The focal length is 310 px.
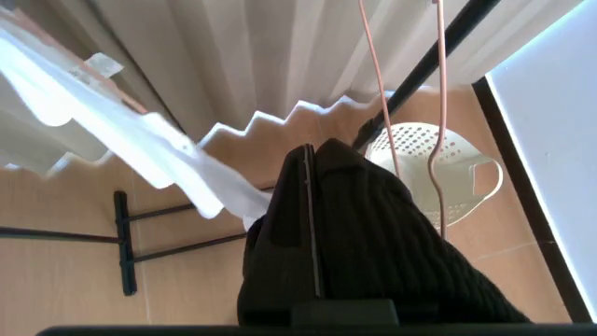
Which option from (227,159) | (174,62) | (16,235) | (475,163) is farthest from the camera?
(227,159)

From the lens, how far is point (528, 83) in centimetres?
127.9

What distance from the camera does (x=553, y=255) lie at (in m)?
1.304

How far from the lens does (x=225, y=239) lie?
4.076ft

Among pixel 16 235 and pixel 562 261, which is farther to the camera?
pixel 562 261

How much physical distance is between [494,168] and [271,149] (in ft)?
2.835

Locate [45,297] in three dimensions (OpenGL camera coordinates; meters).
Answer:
(-0.931, -0.480, -1.128)

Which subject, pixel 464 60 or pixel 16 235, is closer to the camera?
pixel 16 235

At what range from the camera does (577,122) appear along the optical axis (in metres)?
1.122

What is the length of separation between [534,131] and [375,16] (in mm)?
944

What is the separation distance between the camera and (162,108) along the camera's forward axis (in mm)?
1096

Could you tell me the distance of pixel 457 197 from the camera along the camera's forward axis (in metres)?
1.136

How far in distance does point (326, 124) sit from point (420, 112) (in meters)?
0.482

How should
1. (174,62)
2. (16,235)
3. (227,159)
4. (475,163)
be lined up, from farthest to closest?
(227,159) > (475,163) > (174,62) > (16,235)

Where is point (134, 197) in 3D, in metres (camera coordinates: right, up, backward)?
(-0.670, -0.121, -1.269)

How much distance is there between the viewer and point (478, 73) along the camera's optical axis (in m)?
1.436

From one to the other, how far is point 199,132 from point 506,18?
1.216m

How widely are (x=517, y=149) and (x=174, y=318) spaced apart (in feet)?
5.335

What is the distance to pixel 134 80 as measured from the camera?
89.2 cm

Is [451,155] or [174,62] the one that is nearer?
[174,62]

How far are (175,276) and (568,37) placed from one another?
5.617 feet

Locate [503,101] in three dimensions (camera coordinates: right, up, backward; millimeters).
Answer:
(966, 312, -1413)

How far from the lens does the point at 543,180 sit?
4.259ft
